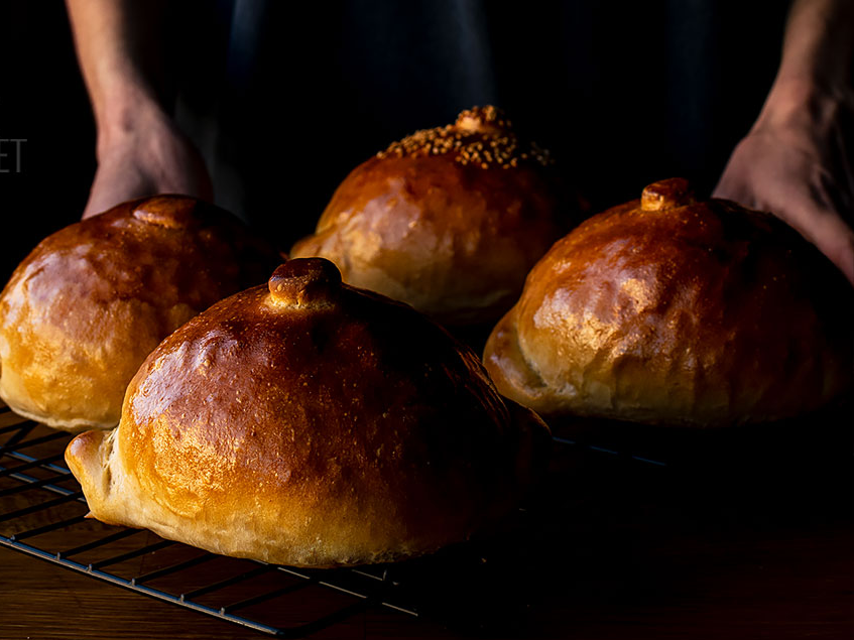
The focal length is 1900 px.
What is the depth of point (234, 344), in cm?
70.1
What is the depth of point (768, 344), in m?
0.774
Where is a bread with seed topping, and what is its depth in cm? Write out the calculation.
Location: (447, 218)
Opposite edges: (291, 256), (570, 188)
Span in pixels = sqrt((570 - 291)**2 + (256 - 188)**2) = 287 px
True span ~ 13.9 cm
Distance = focal length * true span / span in pixels = 1900 * 13.9 / 287 = 92.0 cm
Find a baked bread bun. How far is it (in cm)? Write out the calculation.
Location: (309, 432)
Opposite edges: (70, 443), (540, 425)
Span in pixels = sqrt((540 - 70)**2 + (443 - 425)**2) = 470 px
True span ~ 17.1 cm
Distance = focal length * true span / span in pixels = 1900 * 17.1 / 470 = 69.1 cm
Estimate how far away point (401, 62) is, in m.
1.094
